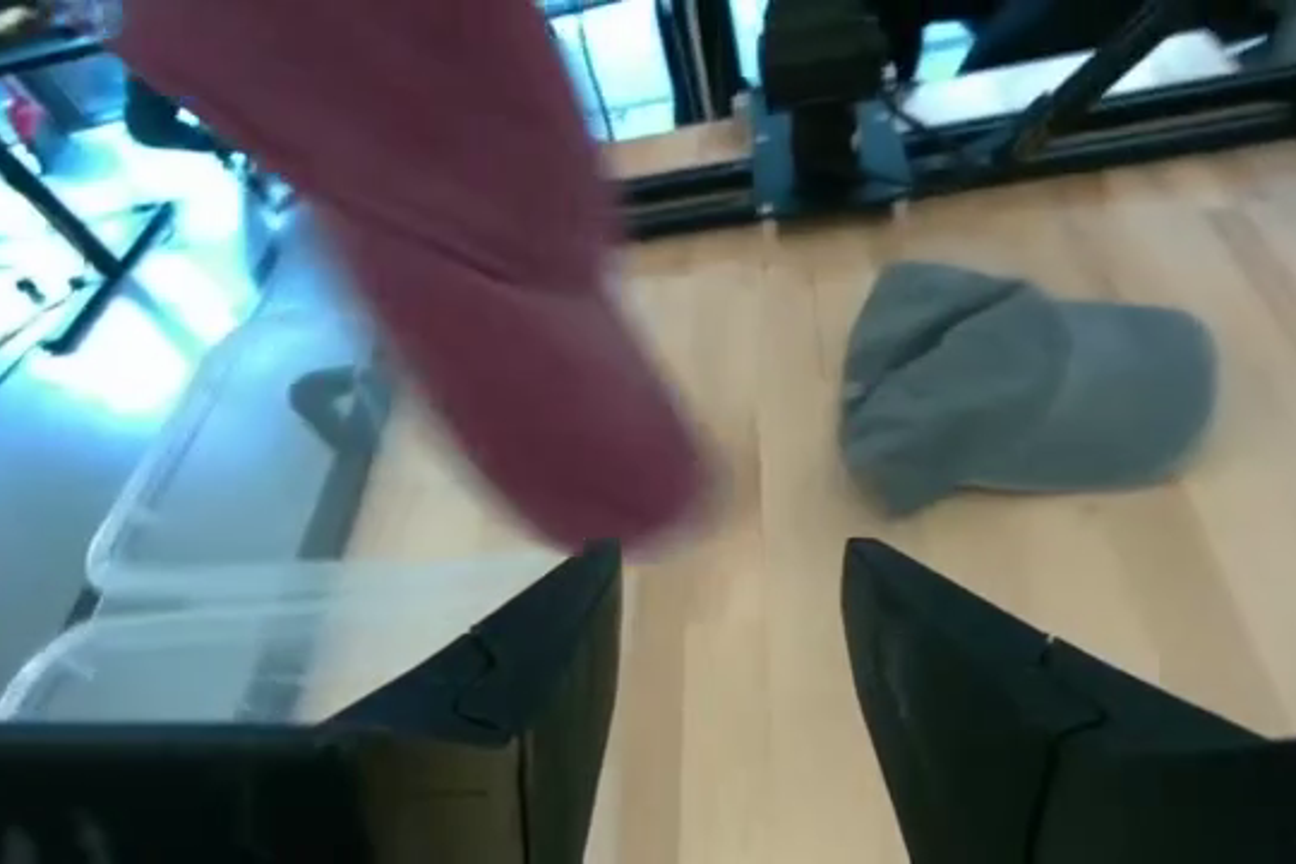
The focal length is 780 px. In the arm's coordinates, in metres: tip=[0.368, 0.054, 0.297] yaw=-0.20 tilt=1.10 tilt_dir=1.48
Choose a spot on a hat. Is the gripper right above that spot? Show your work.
Hat: at (1021, 392)
Where the gripper would land: below the image
Offset right in the image ≈ 0.134 m
Offset up in the image ≈ 0.248 m
Image right, in the arm's axes = (cos(yaw), sin(yaw)) = (cos(-0.20), sin(-0.20)) = (0.980, -0.199)
Image up, in the arm's axes = (-sin(yaw), cos(yaw)) = (0.199, 0.980)
Move = offset right · image right + offset up · image up = 0.134 · (0.980, -0.199) + 0.248 · (0.199, 0.980) = (0.181, 0.216) m
Goal = tip + move = (0.368, 0.054) + (0.181, 0.216) = (0.549, 0.270) m
Length of the move = √(0.181² + 0.216²) = 0.282 m
Lined up (within 0.02 m)? 0.282 ≥ 0.02, so no
